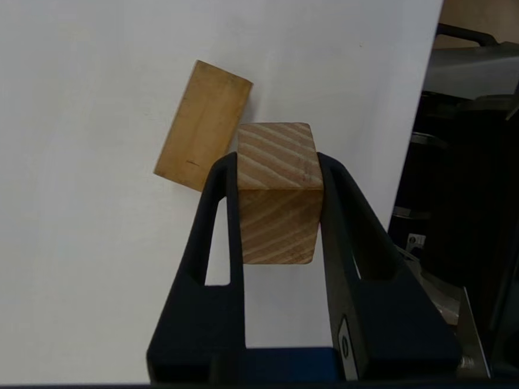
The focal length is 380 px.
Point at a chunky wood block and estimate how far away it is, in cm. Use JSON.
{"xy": [279, 191], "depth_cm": 11.2}
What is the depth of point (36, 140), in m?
0.214
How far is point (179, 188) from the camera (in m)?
0.224
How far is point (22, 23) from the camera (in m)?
0.206
